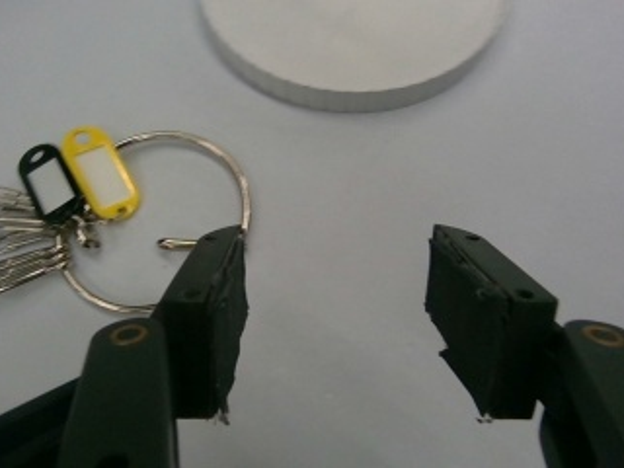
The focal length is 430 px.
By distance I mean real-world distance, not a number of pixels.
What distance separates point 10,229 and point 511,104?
0.25 metres

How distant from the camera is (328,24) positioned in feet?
0.73

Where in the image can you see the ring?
(182, 219)

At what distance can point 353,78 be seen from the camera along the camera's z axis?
21.0 cm

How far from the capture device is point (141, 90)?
8.69 inches

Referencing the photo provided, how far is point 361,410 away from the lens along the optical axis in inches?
6.65

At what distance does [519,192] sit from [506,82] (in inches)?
2.48

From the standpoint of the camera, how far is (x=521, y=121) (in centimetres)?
21.5

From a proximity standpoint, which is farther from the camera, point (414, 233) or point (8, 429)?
point (414, 233)

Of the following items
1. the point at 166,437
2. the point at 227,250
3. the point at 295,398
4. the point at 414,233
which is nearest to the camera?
the point at 166,437

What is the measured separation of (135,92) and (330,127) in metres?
0.10

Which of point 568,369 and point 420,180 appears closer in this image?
point 568,369

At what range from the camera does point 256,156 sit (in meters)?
0.21

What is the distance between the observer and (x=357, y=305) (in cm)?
18.3

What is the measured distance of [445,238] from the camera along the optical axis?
9.5 cm

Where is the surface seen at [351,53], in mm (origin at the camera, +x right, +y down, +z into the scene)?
(20, -92, 216)

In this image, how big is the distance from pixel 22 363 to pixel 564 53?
30.3 cm

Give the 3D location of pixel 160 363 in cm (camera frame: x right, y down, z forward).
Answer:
(-2.1, 1.8, 6.0)
